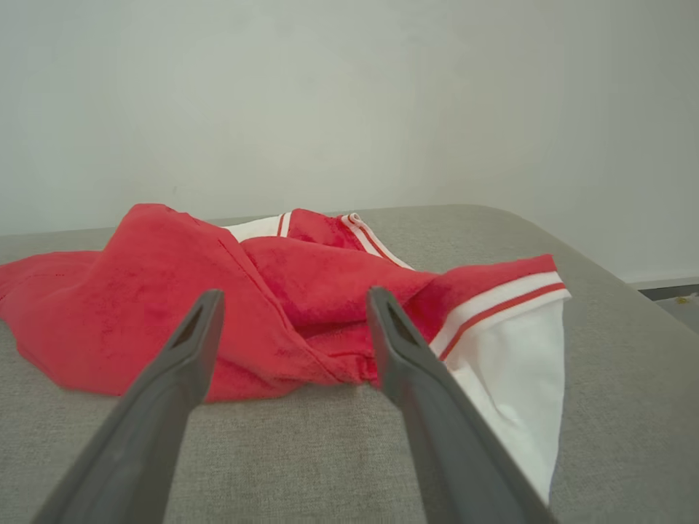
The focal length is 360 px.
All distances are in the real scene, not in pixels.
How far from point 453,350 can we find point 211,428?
144 millimetres

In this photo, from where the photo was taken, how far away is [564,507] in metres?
0.166

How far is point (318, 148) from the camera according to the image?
589 millimetres

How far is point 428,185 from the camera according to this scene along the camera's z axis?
0.652 m

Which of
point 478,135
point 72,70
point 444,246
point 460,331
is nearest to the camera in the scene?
point 460,331

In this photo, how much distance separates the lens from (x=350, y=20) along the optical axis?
1.720 feet

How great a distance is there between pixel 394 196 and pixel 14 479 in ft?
1.972

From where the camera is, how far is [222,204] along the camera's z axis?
0.596m

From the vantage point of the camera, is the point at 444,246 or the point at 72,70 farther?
the point at 72,70

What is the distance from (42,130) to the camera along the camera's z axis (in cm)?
49.3

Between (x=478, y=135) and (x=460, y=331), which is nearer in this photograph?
(x=460, y=331)

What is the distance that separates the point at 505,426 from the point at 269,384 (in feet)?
0.414

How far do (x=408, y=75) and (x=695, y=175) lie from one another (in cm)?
60.7

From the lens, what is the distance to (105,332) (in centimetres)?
19.4

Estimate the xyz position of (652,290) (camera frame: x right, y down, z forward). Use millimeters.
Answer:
(662, 63, 838)

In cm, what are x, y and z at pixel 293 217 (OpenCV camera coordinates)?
(-5.6, -4.4, 34.9)

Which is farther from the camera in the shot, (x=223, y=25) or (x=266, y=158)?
(x=266, y=158)

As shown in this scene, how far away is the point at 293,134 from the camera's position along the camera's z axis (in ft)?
1.876

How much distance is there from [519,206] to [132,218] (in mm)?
656

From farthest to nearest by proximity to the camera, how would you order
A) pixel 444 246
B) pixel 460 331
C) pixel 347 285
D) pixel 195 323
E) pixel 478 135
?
pixel 478 135 → pixel 444 246 → pixel 347 285 → pixel 460 331 → pixel 195 323

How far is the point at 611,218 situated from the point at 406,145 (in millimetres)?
449

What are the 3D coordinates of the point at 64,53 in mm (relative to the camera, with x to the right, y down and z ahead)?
(-396, -293, 462)

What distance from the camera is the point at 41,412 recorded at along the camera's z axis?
17.9cm
